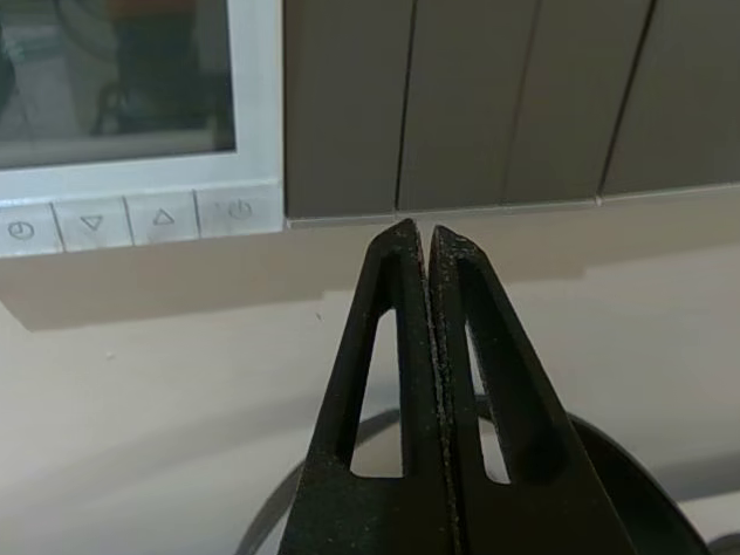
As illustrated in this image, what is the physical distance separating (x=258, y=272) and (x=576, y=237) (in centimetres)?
10.4

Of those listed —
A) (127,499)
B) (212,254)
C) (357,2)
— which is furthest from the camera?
(127,499)

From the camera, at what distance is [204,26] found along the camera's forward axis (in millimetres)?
155

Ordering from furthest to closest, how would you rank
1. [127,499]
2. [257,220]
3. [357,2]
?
1. [127,499]
2. [257,220]
3. [357,2]

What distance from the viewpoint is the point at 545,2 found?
0.171 metres

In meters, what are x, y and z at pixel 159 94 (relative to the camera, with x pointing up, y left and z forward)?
(0.040, 0.046, 0.164)

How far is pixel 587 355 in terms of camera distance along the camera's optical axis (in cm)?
29.8

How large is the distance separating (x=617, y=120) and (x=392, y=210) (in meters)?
0.063

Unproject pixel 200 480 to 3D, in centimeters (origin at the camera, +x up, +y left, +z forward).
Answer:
(-8.0, 6.6, 29.7)

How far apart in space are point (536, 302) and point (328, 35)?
0.453 ft

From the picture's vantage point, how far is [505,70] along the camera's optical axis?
18.1cm

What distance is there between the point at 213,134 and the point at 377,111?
39mm

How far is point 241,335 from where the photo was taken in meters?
0.246

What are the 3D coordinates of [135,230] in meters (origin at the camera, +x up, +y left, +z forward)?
(0.012, 0.058, 0.187)

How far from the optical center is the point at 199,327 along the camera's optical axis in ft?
0.787

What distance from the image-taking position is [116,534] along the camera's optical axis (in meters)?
0.312

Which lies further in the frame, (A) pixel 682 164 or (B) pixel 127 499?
(B) pixel 127 499

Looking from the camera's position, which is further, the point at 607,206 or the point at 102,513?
the point at 102,513

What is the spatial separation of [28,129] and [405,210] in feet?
0.305

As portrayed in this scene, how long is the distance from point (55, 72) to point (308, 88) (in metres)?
0.054

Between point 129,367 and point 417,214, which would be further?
point 129,367

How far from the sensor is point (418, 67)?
175mm

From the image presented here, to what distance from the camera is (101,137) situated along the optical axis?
168 millimetres
